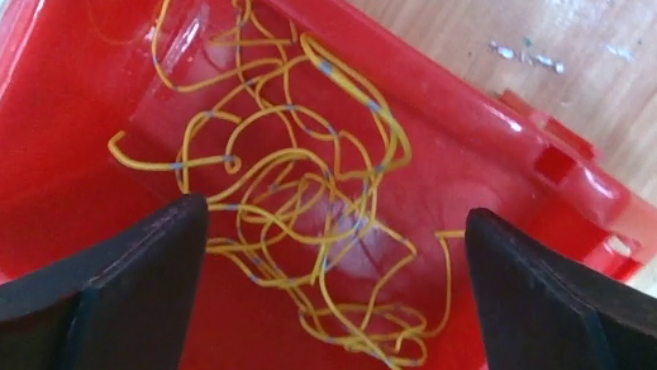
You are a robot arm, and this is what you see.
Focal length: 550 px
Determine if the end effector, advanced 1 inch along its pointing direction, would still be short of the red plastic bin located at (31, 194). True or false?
False.
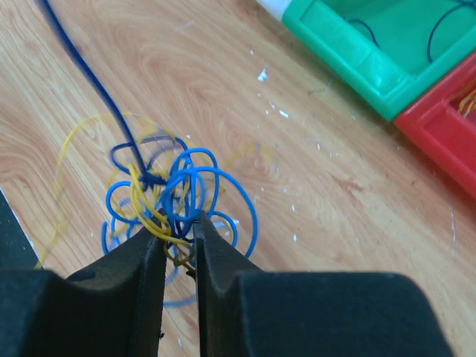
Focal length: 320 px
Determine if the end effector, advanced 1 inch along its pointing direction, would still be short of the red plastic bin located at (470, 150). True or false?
True.
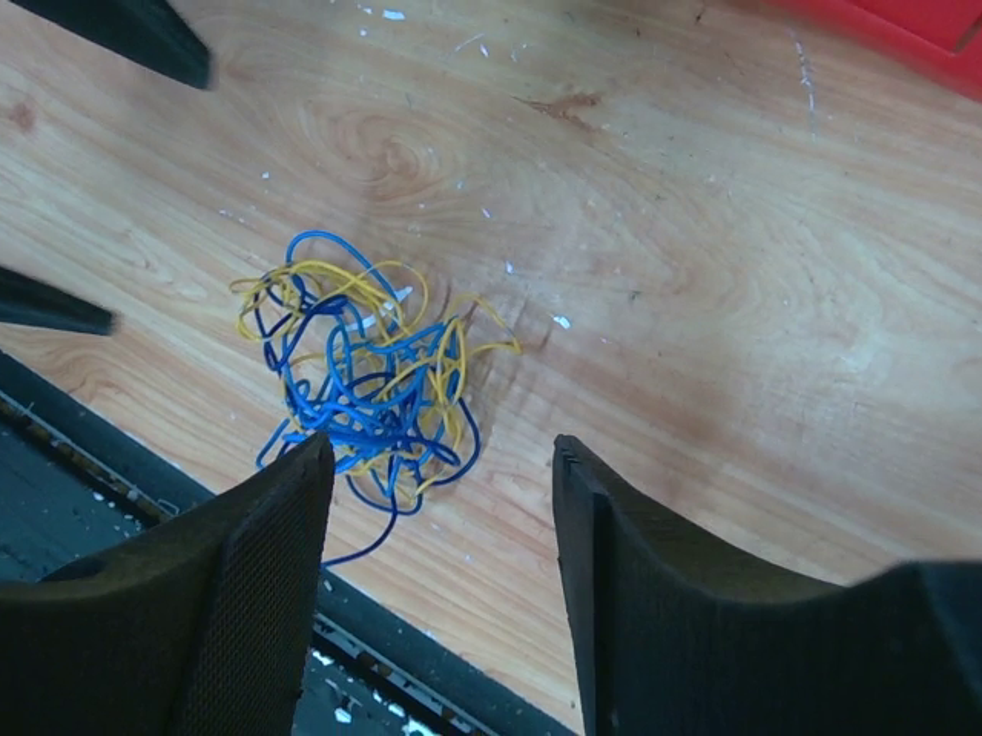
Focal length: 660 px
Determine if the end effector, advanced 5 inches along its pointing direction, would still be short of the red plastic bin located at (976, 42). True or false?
False.
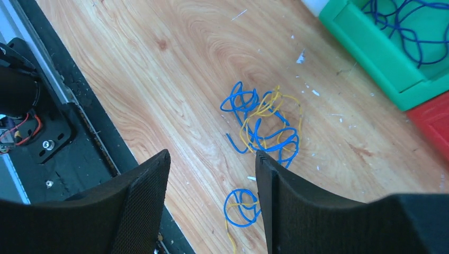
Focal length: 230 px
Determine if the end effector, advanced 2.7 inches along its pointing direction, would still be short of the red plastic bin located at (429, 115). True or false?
False.
